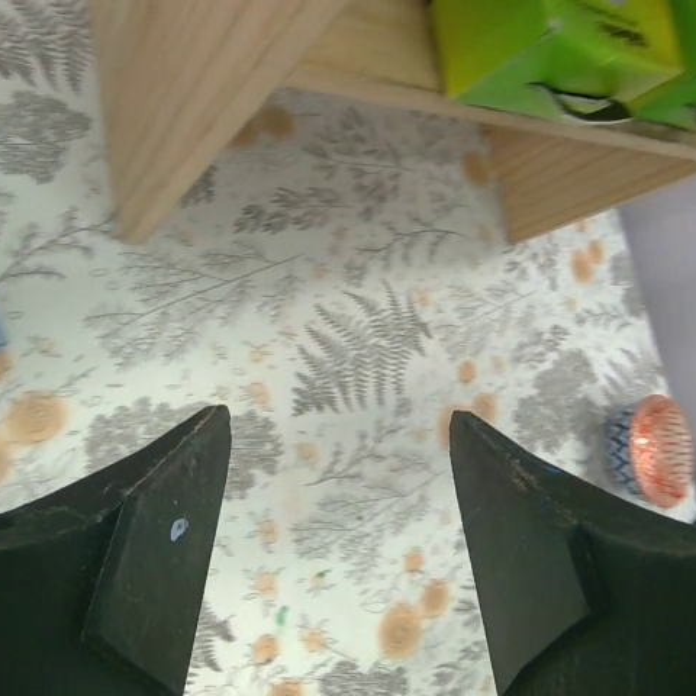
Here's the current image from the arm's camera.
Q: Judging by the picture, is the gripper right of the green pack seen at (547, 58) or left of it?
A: left
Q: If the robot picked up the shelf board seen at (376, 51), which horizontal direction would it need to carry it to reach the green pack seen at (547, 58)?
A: right
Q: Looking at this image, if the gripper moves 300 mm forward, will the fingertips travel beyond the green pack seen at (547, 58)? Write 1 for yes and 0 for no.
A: 1
